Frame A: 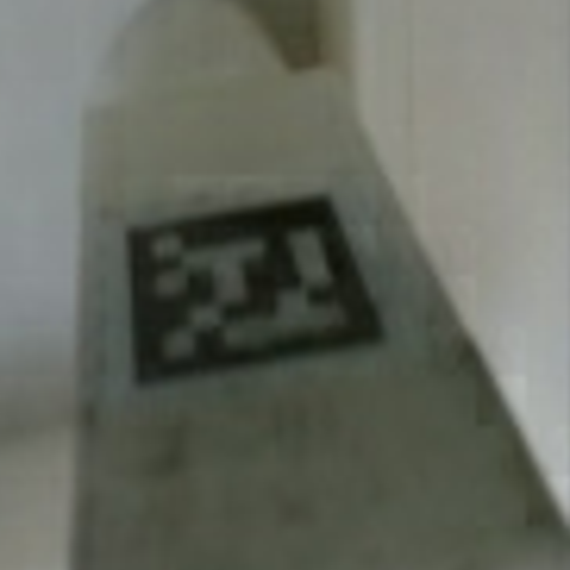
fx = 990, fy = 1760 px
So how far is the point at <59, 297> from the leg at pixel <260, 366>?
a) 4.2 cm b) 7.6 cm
b

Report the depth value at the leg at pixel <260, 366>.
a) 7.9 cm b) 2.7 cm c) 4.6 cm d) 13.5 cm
a

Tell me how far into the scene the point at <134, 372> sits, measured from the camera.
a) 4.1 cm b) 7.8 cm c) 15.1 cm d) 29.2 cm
b

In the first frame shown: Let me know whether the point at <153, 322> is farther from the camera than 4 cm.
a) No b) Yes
b

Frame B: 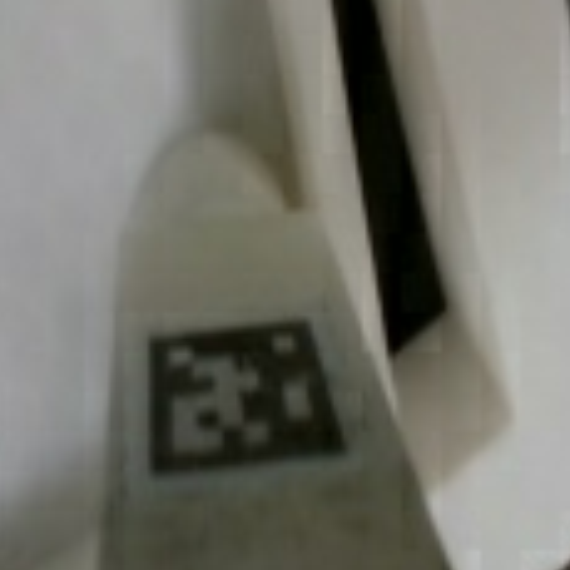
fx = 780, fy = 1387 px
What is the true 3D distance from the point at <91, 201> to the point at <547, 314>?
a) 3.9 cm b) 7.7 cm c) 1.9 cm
b

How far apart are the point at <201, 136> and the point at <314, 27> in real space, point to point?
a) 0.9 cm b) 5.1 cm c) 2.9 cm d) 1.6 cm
c

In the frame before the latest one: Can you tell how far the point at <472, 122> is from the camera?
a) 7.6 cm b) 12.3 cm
b

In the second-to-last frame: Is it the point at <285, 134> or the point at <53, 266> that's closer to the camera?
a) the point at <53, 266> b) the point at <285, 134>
b

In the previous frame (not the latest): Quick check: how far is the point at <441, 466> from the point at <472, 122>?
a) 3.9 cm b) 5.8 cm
b

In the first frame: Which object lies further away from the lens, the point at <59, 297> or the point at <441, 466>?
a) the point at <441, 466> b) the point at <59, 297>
b

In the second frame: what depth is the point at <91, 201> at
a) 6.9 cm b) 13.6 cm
b

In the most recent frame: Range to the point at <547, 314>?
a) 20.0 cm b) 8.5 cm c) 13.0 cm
c

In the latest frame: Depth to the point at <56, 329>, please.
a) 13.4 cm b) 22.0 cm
a

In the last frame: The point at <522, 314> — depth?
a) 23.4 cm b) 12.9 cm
b

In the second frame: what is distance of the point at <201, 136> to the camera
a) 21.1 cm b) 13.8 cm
b

